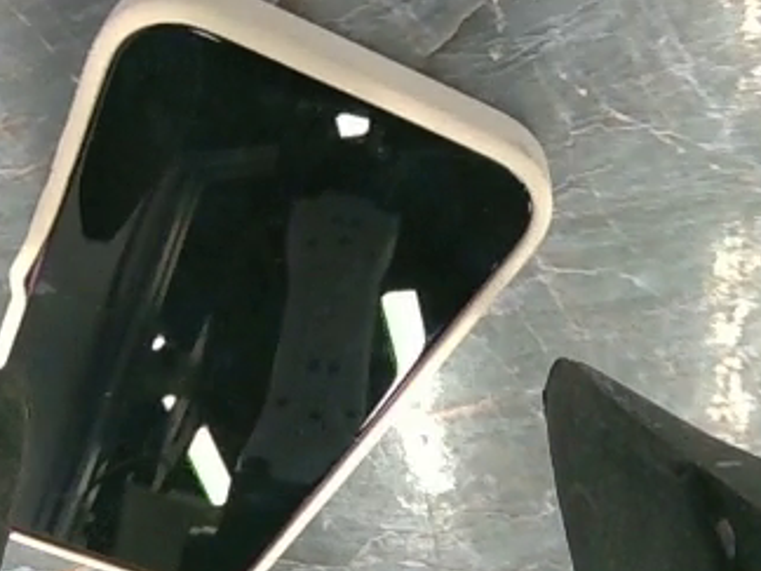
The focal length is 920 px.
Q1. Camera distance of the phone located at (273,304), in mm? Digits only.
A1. 165

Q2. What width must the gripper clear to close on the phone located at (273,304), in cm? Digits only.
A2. 7.5

